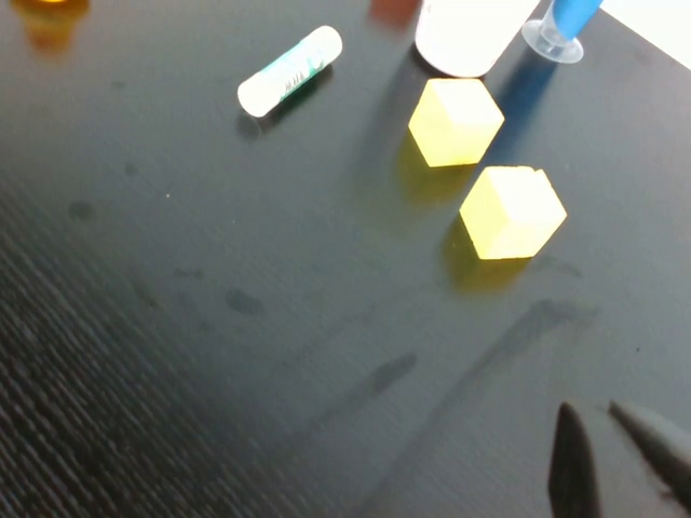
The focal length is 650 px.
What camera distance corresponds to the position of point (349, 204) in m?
0.350

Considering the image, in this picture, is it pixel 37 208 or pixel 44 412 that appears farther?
pixel 37 208

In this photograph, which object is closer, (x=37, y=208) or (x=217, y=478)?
(x=217, y=478)

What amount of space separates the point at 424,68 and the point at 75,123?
239mm

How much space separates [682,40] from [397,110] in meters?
0.330

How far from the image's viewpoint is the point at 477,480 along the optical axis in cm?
27.3

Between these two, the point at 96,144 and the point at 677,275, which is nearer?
the point at 96,144

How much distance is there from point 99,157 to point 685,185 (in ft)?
1.247

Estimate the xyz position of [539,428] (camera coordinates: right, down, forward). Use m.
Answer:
(0.092, 0.074, 0.297)

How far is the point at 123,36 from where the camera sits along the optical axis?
381 mm

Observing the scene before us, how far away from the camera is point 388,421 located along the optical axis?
27.8 centimetres

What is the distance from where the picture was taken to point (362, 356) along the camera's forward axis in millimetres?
293

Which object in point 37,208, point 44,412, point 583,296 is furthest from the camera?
point 583,296

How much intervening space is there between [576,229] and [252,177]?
0.194 metres

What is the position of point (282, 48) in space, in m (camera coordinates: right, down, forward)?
(-0.035, -0.140, 0.420)

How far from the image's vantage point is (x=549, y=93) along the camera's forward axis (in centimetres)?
47.8

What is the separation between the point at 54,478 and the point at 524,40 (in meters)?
0.454

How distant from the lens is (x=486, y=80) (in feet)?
1.536

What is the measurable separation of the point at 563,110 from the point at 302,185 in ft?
0.747

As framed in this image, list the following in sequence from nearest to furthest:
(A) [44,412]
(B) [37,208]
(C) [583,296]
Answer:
(A) [44,412], (B) [37,208], (C) [583,296]

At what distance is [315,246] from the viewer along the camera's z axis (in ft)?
1.068

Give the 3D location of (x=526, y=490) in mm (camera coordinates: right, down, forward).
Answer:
(80, 95, 277)

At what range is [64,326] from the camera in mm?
263
